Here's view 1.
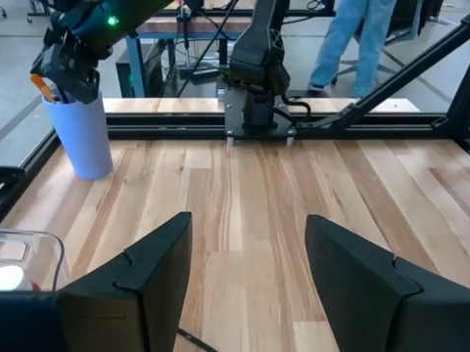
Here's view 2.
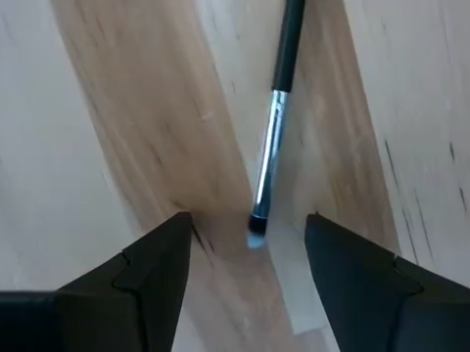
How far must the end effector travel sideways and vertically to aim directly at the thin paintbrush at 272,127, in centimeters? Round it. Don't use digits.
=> One centimetre to the right and four centimetres up.
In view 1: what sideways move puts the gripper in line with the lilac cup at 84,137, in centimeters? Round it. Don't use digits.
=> Twenty-one centimetres to the left.
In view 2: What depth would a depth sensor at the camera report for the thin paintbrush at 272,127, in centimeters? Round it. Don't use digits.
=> Ten centimetres.
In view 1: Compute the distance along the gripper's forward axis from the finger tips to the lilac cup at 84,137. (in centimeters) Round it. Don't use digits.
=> Thirty-four centimetres.
